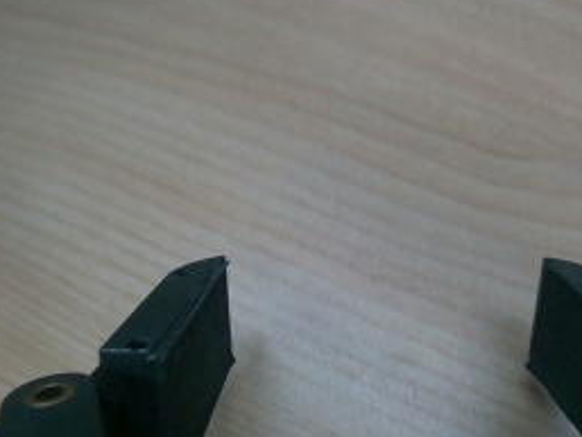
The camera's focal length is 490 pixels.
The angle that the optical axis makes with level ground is 63°.
